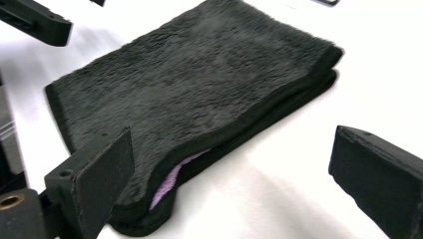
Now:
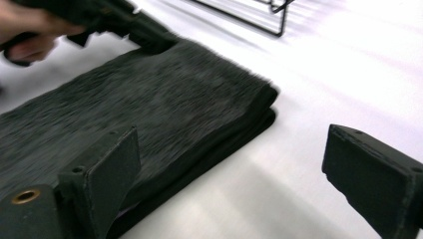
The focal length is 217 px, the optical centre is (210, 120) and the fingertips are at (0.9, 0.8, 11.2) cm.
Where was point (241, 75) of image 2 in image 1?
[303, 37]
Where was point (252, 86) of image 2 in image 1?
[315, 47]
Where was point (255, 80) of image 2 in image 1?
[318, 42]
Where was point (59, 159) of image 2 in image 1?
[132, 110]
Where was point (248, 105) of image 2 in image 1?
[311, 65]
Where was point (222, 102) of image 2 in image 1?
[285, 62]
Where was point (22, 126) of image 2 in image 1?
[94, 82]
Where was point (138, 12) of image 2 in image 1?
out of view
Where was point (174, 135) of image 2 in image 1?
[241, 91]
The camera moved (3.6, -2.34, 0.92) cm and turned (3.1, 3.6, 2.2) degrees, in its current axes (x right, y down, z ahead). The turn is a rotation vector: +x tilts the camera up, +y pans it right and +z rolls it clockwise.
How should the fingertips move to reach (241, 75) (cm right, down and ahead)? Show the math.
Same point in image 1: (303, 37)
Lens distortion: small
With the camera's turn undone = (303, 37) rotated by (-3.1, -3.6, -2.2) degrees = (283, 49)
Shift in x = 283 − 241 = 42 px
Pixels from centre = 283 − 210 = 73 px
Depth = (focal length × move right − pixels from centre × move ahead) / shift = (217 × 3.6 − 73 × 0.92) / 42 = (781.2 − 67.16) / 42 = 714.04 / 42 = 17.0 cm
Right of the camera = (x − centre x) × depth / focal length = (241 − 210) × 17.0 / 217 = 2.4 cm
Down from the camera = (y − centre y) × depth / focal length = (75 − 120) × 17.0 / 217 = -3.5 cm
From the fingertips = (right, down, depth) − fingertips = (2.4, -3.5, 17.0) − (0.9, 0.8, 11.2) = (1.5, -4.3, 5.8) cm
Between the fingers? no
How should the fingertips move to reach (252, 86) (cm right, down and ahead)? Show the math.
Same point in image 1: (315, 47)
Lens distortion: small
With the camera's turn undone = (315, 47) rotated by (-3.1, -3.6, -2.2) degrees = (295, 58)
Shift in x = 295 − 252 = 43 px
Pixels from centre = 295 − 210 = 85 px
Depth = (focal length × move right − pixels from centre × move ahead) / shift = (217 × 3.6 − 85 × 0.92) / 43 = (781.2 − 78.2) / 43 = 703 / 43 = 16.3 cm
Right of the camera = (x − centre x) × depth / focal length = (252 − 210) × 16.3 / 217 = 3.2 cm
Down from the camera = (y − centre y) × depth / focal length = (86 − 120) × 16.3 / 217 = -2.6 cm
From the fingertips = (right, down, depth) − fingertips = (3.2, -2.6, 16.3) − (0.9, 0.8, 11.2) = (2.3, -3.4, 5.1) cm
Between the fingers? no
